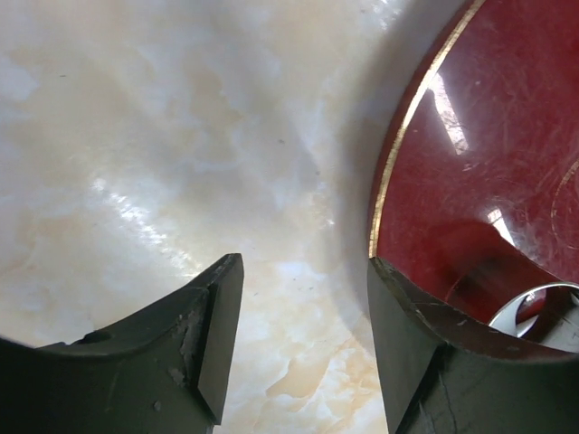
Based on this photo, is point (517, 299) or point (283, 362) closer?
point (517, 299)

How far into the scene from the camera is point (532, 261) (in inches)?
8.32

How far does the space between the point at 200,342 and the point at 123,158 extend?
101 millimetres

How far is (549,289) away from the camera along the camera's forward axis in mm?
212

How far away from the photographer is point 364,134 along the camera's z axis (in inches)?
6.93

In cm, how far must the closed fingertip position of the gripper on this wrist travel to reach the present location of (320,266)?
5.4

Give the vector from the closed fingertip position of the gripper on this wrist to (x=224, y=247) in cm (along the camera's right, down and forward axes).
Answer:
(-3.6, -0.5, 3.8)

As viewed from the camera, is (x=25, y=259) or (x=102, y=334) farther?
(x=25, y=259)

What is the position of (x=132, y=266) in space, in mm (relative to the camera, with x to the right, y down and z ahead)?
(-72, 23, 182)

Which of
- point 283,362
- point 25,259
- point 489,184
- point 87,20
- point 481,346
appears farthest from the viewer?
point 283,362

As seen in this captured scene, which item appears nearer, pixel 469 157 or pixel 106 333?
pixel 106 333

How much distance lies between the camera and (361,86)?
0.167 metres

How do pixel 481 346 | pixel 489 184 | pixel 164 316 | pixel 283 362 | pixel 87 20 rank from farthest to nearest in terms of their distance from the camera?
1. pixel 283 362
2. pixel 489 184
3. pixel 87 20
4. pixel 164 316
5. pixel 481 346

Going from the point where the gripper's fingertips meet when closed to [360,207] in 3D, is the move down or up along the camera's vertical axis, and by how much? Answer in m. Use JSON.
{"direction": "up", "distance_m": 0.024}

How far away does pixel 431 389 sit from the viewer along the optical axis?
0.224ft

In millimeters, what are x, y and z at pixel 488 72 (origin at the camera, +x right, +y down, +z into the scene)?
(90, -65, 173)

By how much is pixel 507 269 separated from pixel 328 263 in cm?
9.5

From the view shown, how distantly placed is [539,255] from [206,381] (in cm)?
21.0

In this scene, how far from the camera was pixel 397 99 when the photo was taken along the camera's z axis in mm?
172

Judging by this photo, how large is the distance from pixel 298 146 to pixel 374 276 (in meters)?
0.073

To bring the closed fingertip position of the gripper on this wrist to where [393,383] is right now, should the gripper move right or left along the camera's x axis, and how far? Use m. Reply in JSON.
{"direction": "right", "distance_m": 0.021}

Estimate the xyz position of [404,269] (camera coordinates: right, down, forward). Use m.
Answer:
(0.062, 0.028, 0.207)

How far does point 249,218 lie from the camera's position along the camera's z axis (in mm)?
183

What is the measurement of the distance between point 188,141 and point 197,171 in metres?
0.013

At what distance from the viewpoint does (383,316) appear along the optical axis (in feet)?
0.359

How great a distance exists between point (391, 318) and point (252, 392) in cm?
16.0

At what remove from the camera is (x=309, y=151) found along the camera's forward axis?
17.5 cm
